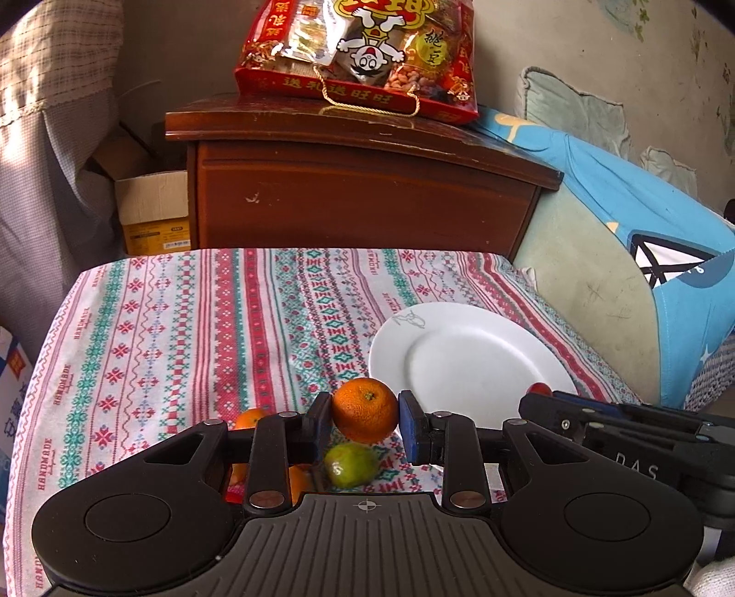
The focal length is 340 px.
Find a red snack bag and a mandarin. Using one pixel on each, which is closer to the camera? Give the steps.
Red snack bag: at (399, 57), depth: about 41.3 cm
Mandarin: at (363, 405), depth: about 13.7 cm
Depths: 13.7 < 41.3
Closer to the camera: mandarin
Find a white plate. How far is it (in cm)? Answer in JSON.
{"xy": [465, 359], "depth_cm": 30.6}
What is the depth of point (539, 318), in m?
0.388
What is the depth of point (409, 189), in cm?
37.5
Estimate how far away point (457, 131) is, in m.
0.444
